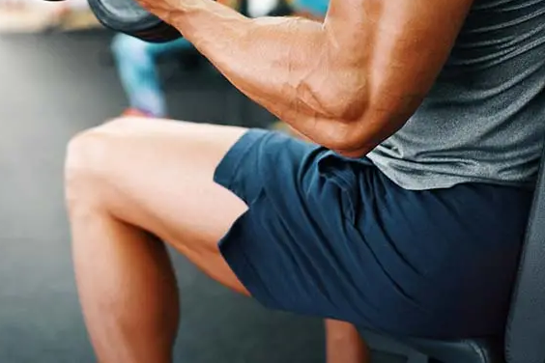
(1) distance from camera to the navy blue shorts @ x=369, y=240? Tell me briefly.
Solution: The depth at the navy blue shorts @ x=369, y=240 is 5.9 feet.
